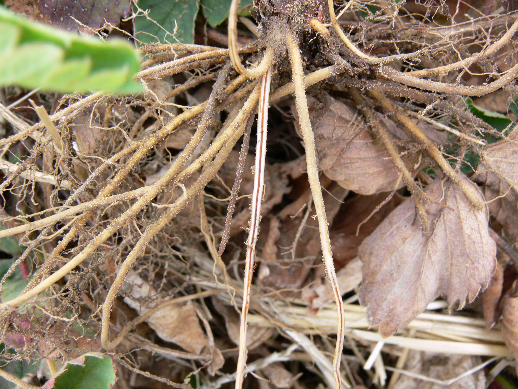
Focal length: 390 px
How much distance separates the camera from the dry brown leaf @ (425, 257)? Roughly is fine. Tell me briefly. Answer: The dry brown leaf @ (425, 257) appears at a camera distance of 0.13 meters.
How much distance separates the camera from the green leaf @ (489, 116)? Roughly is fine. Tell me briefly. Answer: The green leaf @ (489, 116) appears at a camera distance of 0.14 meters.
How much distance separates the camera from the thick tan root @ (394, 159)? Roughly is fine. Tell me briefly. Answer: The thick tan root @ (394, 159) appears at a camera distance of 0.12 meters.
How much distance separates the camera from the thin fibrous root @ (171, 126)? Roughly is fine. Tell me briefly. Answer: The thin fibrous root @ (171, 126) appears at a camera distance of 0.11 meters.
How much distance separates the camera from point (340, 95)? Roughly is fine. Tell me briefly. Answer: Point (340, 95) appears at a camera distance of 0.13 meters.
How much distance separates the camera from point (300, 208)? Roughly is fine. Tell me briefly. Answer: Point (300, 208) appears at a camera distance of 0.16 meters.
